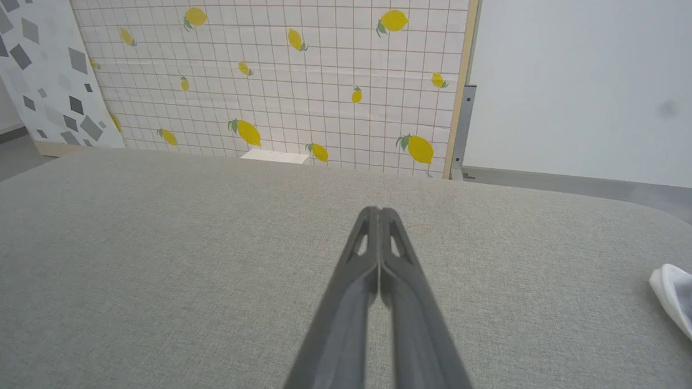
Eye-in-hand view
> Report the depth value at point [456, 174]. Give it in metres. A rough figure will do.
Somewhere near 0.99 m.
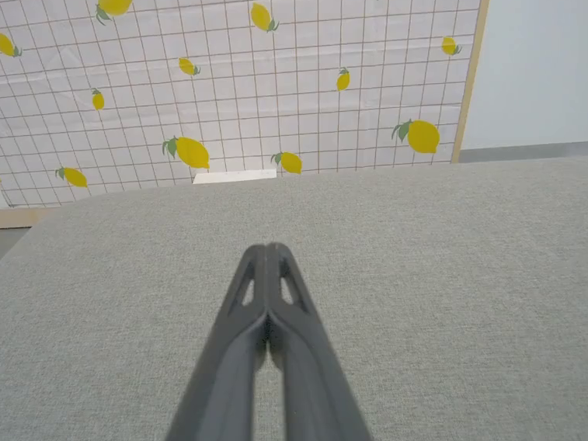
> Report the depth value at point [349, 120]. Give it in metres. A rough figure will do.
Somewhere near 0.94 m.
